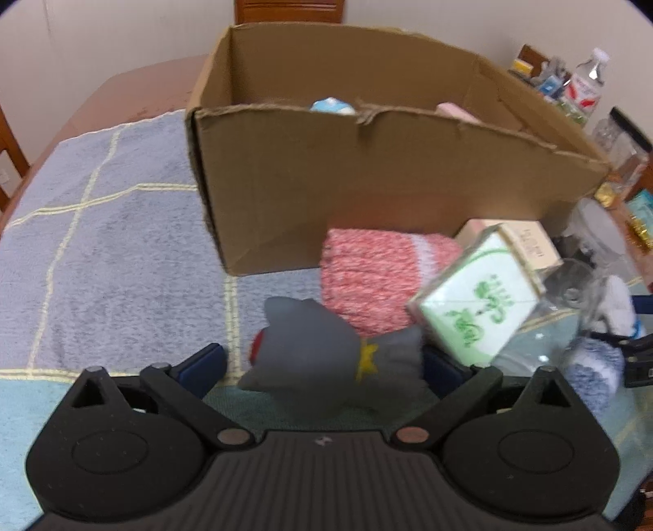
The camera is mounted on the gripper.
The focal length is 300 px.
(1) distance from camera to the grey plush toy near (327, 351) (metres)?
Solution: Around 0.124 metres.
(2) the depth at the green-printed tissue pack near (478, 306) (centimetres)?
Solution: The green-printed tissue pack near (478, 306) sits about 12.2 centimetres away.
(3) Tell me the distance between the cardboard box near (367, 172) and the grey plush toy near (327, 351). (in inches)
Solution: They're about 3.1 inches apart.
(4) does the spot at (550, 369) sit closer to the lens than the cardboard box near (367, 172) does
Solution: Yes.
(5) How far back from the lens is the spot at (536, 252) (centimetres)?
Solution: Maybe 16.8 centimetres.
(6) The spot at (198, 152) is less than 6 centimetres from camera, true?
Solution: No.
